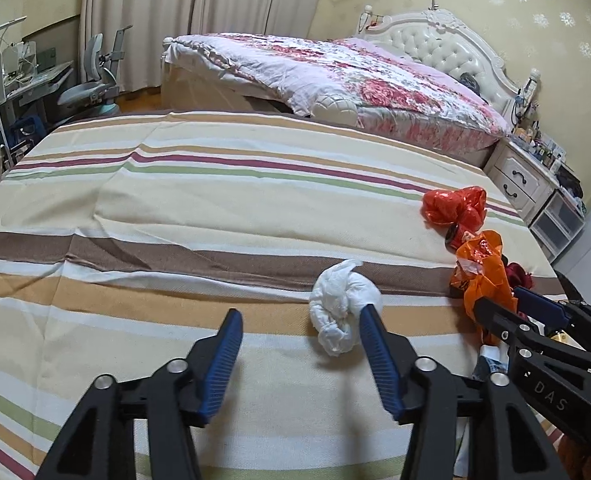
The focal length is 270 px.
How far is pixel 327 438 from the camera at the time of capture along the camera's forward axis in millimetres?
106

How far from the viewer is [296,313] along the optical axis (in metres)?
0.155

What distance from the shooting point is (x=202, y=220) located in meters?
0.192

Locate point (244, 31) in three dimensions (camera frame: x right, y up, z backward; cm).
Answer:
(-54.1, 215.4, -208.1)

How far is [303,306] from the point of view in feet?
0.520

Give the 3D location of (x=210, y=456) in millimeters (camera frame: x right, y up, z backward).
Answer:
(-41, -102, -90)

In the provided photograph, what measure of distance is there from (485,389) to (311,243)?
153 millimetres

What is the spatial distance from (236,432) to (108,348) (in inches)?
3.32

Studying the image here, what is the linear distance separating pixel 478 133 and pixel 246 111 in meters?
1.278

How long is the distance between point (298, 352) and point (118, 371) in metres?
0.103

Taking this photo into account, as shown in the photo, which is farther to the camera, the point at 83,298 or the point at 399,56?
the point at 399,56

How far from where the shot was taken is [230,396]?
11.4 cm

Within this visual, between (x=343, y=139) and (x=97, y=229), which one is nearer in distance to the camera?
(x=97, y=229)

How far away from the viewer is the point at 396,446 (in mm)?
104

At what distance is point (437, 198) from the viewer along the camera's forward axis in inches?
9.11

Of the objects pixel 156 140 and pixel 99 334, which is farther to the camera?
pixel 156 140

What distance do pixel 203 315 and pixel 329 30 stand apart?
3.517m

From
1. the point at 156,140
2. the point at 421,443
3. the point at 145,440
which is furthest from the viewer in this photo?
the point at 156,140

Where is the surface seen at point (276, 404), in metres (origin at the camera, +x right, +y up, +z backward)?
(-0.010, -0.083, -0.115)

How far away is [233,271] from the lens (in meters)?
0.166

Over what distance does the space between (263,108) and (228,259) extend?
1.855 feet

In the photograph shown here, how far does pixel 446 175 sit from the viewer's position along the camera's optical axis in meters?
0.332

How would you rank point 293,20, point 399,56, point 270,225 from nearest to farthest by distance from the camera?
1. point 270,225
2. point 399,56
3. point 293,20
